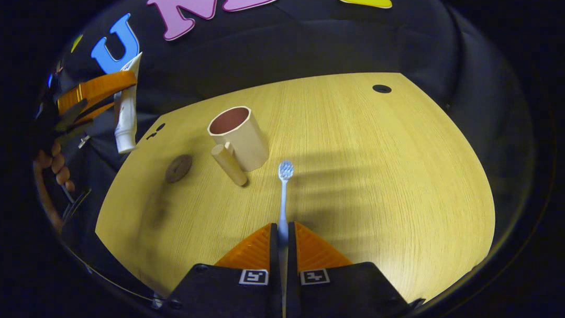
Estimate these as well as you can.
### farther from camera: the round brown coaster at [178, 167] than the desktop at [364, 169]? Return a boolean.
true

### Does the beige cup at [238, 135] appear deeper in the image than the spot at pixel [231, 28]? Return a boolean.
false

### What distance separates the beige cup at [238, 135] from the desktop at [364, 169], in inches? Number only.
7.9

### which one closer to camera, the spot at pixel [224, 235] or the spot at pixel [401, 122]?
spot at pixel [224, 235]

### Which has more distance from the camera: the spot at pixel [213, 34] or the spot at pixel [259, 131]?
spot at pixel [213, 34]

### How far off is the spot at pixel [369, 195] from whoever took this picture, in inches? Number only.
8.3

